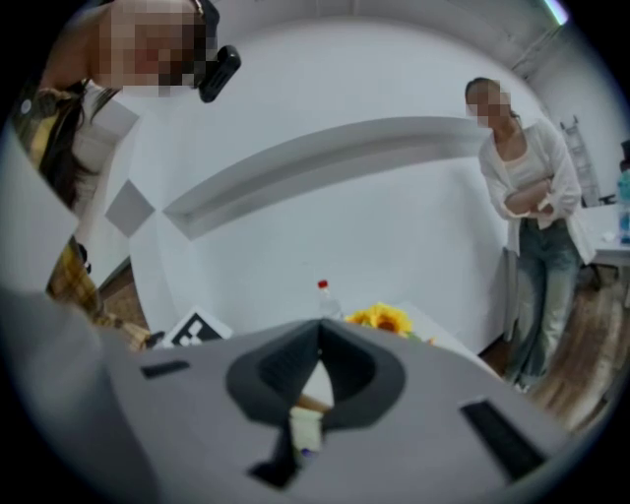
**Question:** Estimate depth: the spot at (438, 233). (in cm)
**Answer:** 57.0cm

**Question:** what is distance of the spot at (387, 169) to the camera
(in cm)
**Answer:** 57.0cm

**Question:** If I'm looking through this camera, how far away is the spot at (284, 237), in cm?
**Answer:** 61.8cm

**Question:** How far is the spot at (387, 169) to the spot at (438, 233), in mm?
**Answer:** 371mm

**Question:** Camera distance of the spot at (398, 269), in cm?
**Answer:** 59.2cm

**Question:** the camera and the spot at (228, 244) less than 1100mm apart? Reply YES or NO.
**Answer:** YES

